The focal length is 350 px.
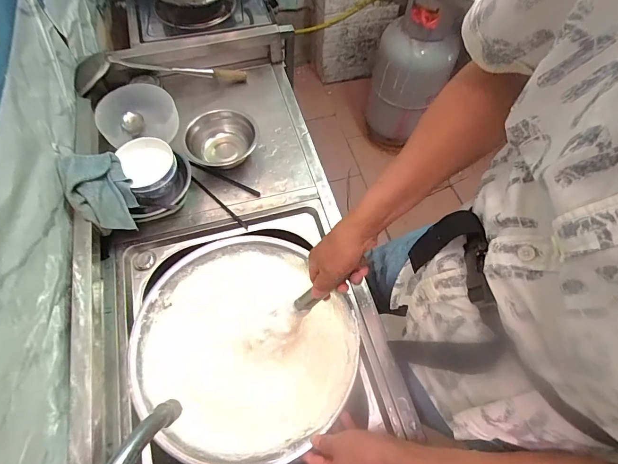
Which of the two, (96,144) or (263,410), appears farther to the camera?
(96,144)

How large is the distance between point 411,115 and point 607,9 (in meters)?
1.364

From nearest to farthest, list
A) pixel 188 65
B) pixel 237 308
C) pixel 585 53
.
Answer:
1. pixel 585 53
2. pixel 237 308
3. pixel 188 65

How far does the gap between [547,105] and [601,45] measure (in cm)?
4.6

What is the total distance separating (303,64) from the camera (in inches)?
79.93

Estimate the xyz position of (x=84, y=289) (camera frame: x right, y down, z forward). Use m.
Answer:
(-0.367, 0.094, 0.562)

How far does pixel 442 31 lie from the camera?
1.268 m

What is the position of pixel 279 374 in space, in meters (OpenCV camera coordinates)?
(-0.050, 0.241, 0.580)

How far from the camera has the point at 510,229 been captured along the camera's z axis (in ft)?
1.015

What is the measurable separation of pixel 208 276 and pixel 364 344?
0.307 metres

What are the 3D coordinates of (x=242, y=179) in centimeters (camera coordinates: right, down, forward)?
(-13.8, -10.8, 71.5)

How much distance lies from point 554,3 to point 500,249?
0.190 metres

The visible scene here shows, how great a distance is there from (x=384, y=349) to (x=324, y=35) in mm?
1634

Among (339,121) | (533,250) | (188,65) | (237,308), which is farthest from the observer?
(339,121)

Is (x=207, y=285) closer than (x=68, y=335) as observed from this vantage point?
No

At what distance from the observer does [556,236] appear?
9.44 inches

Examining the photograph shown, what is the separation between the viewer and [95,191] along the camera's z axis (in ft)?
1.933

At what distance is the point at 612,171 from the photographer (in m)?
0.213

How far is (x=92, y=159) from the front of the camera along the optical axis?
2.034ft

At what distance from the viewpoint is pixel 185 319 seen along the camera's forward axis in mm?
619

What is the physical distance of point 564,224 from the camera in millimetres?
232

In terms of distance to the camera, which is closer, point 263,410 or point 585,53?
point 585,53

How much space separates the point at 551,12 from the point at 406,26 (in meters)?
1.245
